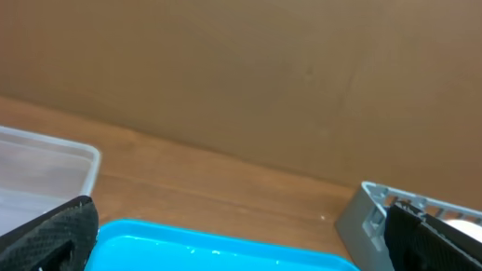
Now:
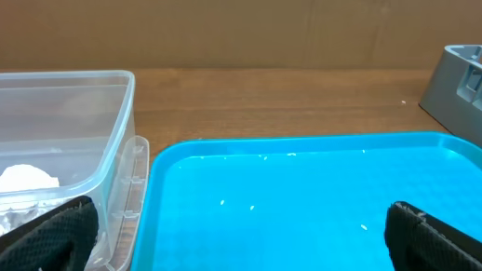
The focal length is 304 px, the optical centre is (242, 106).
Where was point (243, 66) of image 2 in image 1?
[197, 145]
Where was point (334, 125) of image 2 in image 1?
[260, 228]
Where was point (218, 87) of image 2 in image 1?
[169, 162]
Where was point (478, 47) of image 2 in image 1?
[386, 189]
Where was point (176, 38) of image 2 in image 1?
[144, 106]
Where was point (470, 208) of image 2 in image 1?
out of view
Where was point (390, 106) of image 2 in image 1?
[310, 220]
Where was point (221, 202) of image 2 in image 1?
out of view
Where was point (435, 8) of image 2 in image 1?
[364, 142]
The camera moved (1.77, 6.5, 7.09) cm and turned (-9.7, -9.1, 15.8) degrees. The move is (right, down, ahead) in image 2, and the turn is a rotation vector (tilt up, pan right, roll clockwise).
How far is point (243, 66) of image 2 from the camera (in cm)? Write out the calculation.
Match in image 1: (197, 145)
Lens distortion: small
Without the rotation = (197, 145) rotated by (9.7, 9.1, -15.8) degrees = (250, 98)
Parallax in y = 98 - 66 = 32 px
Pixels from centre = 98 - 106 = -8 px
Depth = (focal length * move down - pixels from centre * move ahead) / parallax = (304 * 6.5 - (-8) * 7.09) / 32 = (1976 - (-56.72)) / 32 = 2032.72 / 32 = 63.5 cm
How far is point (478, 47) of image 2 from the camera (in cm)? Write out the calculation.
Match in image 1: (386, 189)
Lens distortion: small
Without the rotation = (386, 189) rotated by (9.7, 9.1, -15.8) degrees = (458, 90)
Parallax in y = 90 - 47 = 43 px
Pixels from centre = 90 - 106 = -16 px
Depth = (focal length * move down - pixels from centre * move ahead) / parallax = (304 * 6.5 - (-16) * 7.09) / 43 = (1976 - (-113.44)) / 43 = 2089.44 / 43 = 48.6 cm
